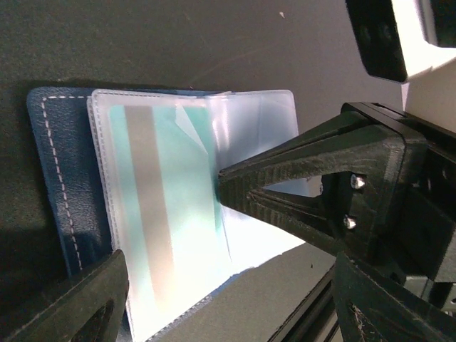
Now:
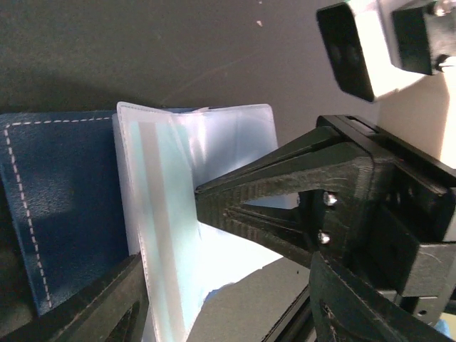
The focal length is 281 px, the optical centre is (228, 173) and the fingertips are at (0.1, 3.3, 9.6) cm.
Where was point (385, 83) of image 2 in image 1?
[418, 62]
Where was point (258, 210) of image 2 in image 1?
[281, 196]
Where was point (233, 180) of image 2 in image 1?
[257, 163]
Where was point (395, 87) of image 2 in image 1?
[429, 65]
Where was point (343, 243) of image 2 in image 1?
[370, 228]
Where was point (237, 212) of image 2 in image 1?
[260, 196]
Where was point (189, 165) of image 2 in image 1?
[208, 149]
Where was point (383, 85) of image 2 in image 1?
[417, 64]
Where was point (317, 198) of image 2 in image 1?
[342, 183]
